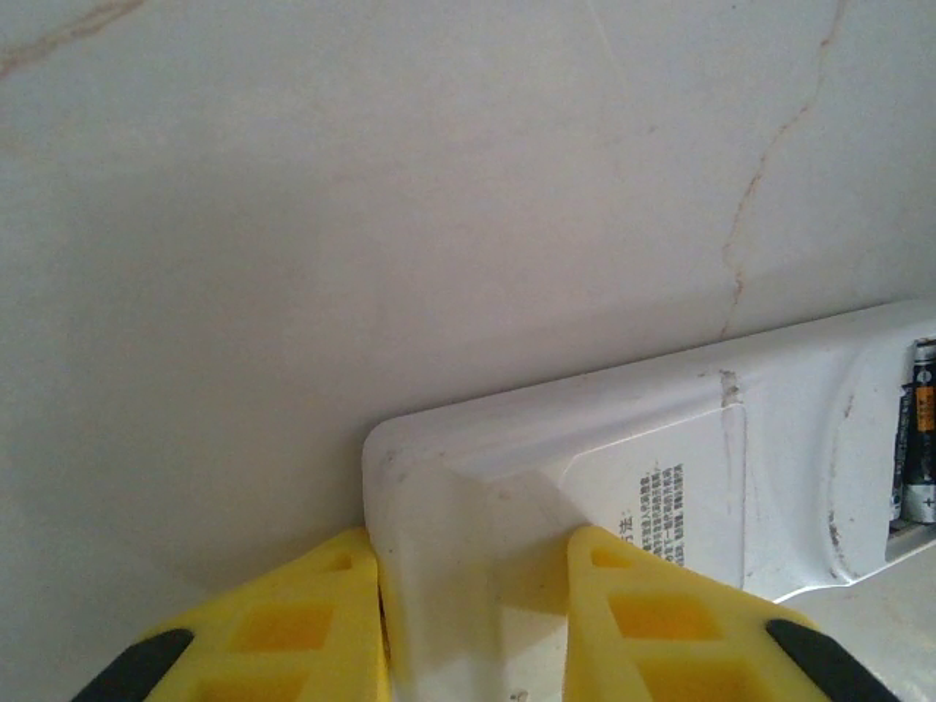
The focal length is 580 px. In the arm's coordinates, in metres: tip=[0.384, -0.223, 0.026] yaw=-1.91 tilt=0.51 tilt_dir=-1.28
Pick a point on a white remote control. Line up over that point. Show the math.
White remote control: at (658, 439)
Spot straight below the gripper: (478, 564)
Offset right in the image ≈ 0.026 m
Offset up in the image ≈ 0.021 m
Image right, in the arm's axes = (cos(yaw), sin(yaw)) = (cos(-1.91), sin(-1.91)) = (-0.333, -0.943)
Image up, in the arm's axes = (-sin(yaw), cos(yaw)) = (0.943, -0.333)
Move = offset right × image right + offset up × image up = 0.026 × (-0.333, -0.943) + 0.021 × (0.943, -0.333) = (0.011, -0.032) m
Target = tip + move = (0.384, -0.223) + (0.011, -0.032) = (0.395, -0.255) m
Length of the move = √(0.011² + (-0.032)²) = 0.034 m
Lined up to begin with (within 0.02 m)? 0.034 ≥ 0.02, so no
